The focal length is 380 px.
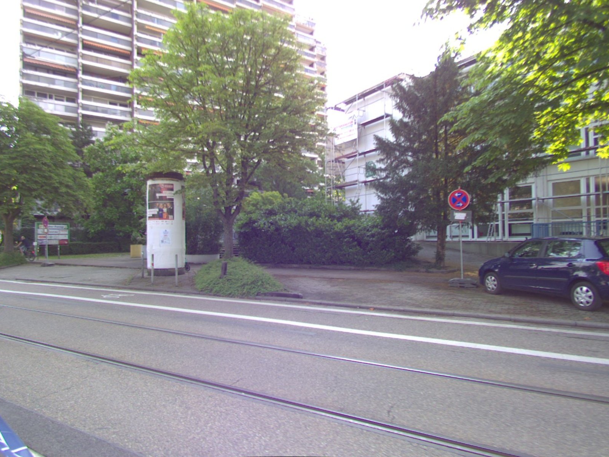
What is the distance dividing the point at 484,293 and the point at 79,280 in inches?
532

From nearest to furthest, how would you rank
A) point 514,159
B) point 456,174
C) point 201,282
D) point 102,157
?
point 514,159
point 201,282
point 456,174
point 102,157

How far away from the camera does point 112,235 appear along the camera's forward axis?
38.5 m

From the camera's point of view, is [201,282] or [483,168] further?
[483,168]

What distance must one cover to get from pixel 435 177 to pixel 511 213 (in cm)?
301

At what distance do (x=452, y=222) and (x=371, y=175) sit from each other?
12.2 meters

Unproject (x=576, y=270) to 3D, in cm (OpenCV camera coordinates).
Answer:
(583, 89, 840)

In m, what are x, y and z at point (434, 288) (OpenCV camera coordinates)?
(3.53, 1.57, 10.48)

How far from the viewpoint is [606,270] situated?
7.83 metres

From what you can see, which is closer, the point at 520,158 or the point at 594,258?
the point at 594,258

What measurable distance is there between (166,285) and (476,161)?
425 inches

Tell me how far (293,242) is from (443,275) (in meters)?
7.20

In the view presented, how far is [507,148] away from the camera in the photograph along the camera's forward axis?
12.8 metres

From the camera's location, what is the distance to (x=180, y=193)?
14.8m

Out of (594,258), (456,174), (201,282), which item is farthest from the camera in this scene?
(456,174)

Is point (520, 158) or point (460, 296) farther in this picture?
point (520, 158)

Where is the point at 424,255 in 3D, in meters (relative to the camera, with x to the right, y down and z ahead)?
(5.09, 1.11, 16.41)

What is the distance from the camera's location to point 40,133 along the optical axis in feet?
69.3

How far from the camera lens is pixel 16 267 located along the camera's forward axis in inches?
804

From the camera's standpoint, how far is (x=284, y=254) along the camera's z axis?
18.2 meters

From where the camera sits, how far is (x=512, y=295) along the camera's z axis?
30.1 feet

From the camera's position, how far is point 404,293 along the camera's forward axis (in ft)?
32.2

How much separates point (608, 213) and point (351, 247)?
38.8ft
